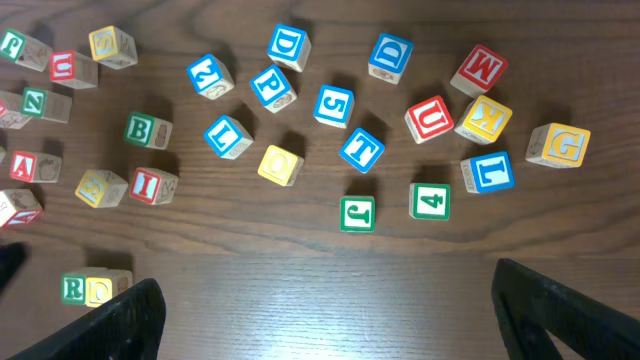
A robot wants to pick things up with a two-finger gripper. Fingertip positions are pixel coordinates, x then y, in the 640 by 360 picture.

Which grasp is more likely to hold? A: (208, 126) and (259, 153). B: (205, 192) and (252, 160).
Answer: A

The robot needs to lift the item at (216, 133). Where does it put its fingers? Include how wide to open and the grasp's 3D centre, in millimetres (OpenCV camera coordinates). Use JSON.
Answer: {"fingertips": [[215, 157], [252, 120]], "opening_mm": 54, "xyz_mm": [-84, -40, 329]}

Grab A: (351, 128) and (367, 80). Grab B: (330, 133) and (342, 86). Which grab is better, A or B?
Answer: B

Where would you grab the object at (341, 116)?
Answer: [[310, 103], [362, 117]]

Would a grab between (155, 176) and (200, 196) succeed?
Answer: No

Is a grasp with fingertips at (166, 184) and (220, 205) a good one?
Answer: No

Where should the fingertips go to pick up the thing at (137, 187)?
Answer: [[160, 214], [163, 157]]

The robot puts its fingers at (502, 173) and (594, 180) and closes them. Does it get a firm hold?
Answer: No

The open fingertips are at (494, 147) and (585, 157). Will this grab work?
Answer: No

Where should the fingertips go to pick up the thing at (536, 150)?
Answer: [[542, 192], [558, 104]]

